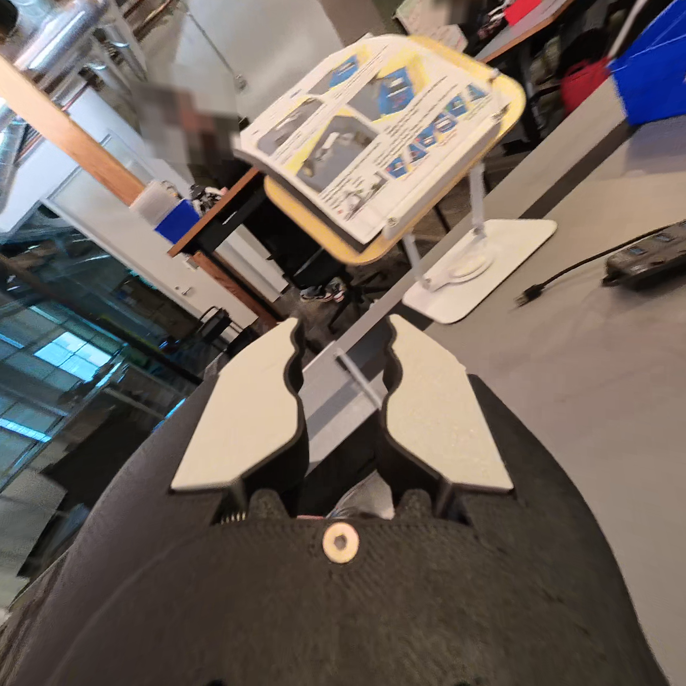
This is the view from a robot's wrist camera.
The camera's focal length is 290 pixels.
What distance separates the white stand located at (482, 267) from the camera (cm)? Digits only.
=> 46.6
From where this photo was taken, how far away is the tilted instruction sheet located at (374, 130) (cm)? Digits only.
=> 41.7
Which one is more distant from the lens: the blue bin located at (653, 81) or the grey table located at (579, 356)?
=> blue bin
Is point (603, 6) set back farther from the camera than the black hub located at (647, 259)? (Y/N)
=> Y
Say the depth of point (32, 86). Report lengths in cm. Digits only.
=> 173.9
